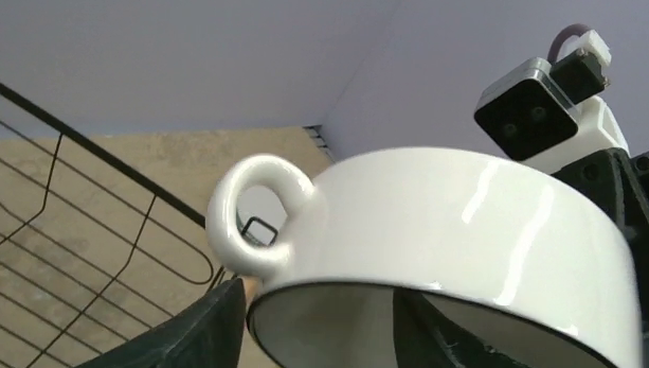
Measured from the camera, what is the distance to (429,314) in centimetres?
10.6

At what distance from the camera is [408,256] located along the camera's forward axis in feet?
0.309

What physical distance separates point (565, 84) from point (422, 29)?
2.211 feet

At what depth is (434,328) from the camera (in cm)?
9.8

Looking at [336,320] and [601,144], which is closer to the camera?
[336,320]

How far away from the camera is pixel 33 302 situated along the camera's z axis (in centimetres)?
49.0

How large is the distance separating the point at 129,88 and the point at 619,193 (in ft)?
2.187

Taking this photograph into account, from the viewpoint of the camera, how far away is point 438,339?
91mm

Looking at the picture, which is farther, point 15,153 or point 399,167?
point 15,153

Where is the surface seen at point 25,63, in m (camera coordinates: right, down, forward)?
(-0.365, -0.147, 0.578)

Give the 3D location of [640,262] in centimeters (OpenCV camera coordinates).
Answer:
(13.3, 3.3, 18.4)

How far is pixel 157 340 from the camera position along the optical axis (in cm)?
9.3

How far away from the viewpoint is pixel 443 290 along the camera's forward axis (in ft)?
0.293

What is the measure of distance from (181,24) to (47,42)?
0.170 m

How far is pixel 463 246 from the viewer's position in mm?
94

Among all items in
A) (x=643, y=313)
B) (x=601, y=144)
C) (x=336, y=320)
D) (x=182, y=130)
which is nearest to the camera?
(x=336, y=320)

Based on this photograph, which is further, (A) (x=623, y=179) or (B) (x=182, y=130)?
(B) (x=182, y=130)

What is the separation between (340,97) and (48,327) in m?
0.707

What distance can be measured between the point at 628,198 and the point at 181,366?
0.190m

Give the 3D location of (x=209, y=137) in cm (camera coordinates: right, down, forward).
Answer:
(-20.3, -8.1, 82.2)

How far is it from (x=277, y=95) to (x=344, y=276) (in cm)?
81.7

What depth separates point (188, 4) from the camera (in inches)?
25.39

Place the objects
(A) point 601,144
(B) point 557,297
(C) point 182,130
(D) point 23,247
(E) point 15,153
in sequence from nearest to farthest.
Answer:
1. (B) point 557,297
2. (A) point 601,144
3. (D) point 23,247
4. (E) point 15,153
5. (C) point 182,130
